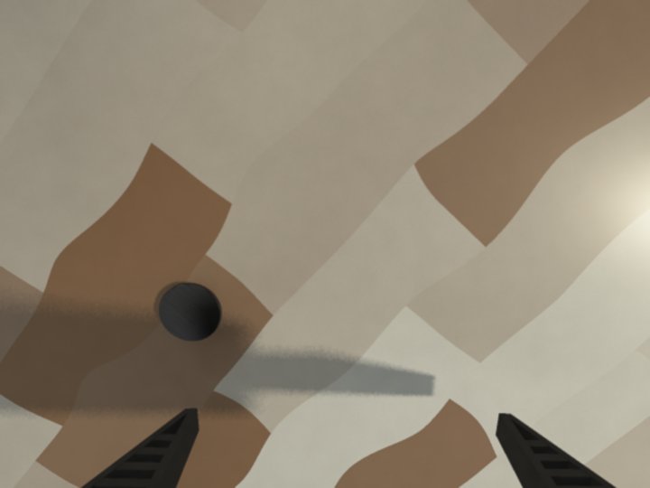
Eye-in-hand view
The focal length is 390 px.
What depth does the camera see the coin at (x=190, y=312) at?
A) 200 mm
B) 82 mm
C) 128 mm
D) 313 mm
C)
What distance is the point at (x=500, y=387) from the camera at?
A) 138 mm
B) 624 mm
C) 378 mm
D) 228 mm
A)
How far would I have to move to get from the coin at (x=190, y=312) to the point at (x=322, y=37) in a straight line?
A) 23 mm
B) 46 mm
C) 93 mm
C)
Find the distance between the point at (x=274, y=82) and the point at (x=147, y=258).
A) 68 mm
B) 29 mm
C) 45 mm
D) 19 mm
A)
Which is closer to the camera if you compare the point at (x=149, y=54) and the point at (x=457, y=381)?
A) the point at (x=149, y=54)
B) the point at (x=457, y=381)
A)
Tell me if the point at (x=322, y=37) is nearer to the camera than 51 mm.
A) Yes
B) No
B)
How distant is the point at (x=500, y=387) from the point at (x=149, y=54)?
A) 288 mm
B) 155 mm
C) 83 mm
B)
